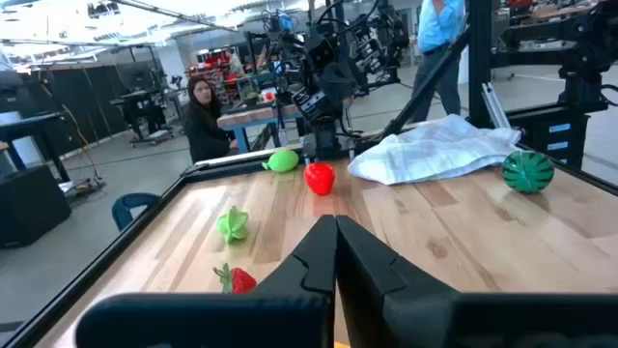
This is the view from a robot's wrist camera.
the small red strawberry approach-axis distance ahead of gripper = 19.6 cm
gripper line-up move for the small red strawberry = left: 9.3 cm; down: 17.7 cm
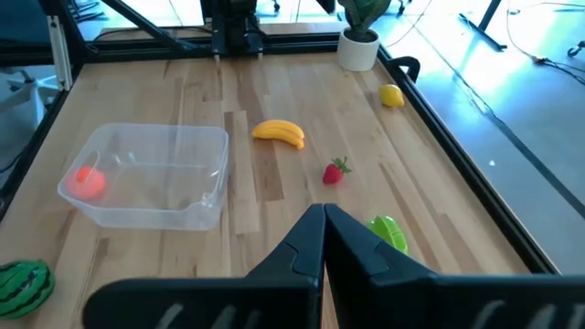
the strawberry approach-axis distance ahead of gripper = 35.7 cm
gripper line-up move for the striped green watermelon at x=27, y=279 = left: 29.9 cm; down: 17.0 cm
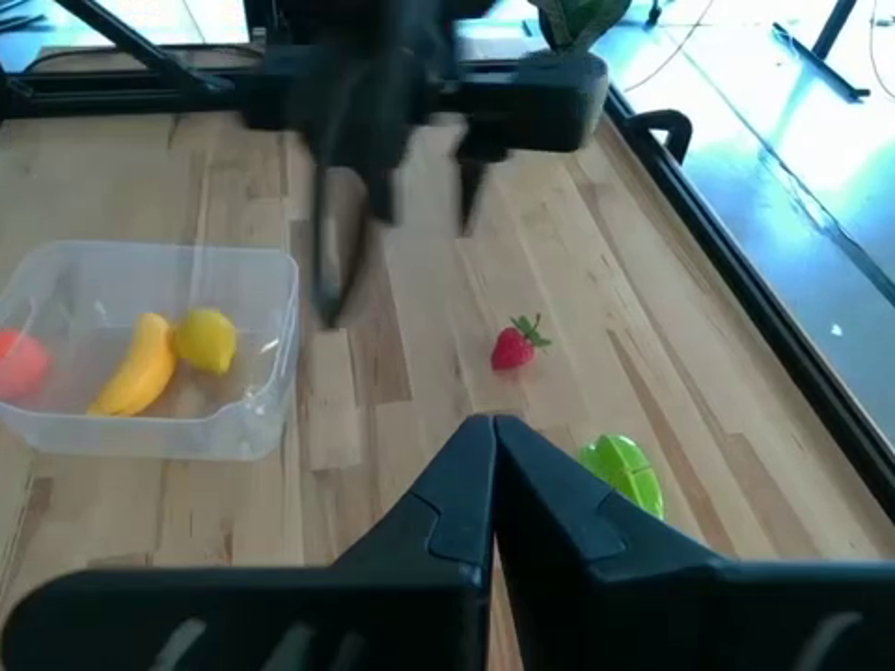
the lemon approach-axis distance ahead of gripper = 32.6 cm
